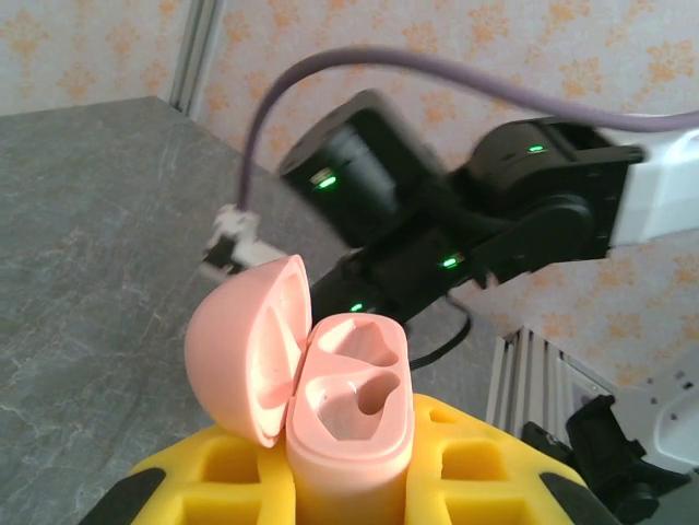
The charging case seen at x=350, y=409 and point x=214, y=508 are 2.8 centimetres apart.
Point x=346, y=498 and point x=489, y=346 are 62.2 centimetres apart.
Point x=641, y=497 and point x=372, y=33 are 63.8 centimetres apart.
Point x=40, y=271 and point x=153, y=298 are 10.0 centimetres apart.
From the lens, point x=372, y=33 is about 63.4 centimetres away.
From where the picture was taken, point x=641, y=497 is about 35.4 centimetres away.
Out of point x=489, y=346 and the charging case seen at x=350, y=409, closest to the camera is the charging case seen at x=350, y=409.
